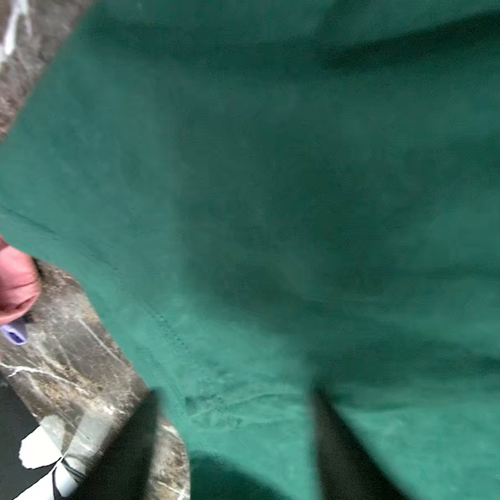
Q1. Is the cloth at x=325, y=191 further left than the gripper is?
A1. no

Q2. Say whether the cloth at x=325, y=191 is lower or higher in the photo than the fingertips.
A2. The cloth at x=325, y=191 is higher in the photo.

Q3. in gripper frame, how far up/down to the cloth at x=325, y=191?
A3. You'd move 2.6 in up.

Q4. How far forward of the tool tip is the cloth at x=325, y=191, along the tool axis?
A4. I'd say 0.3 in.

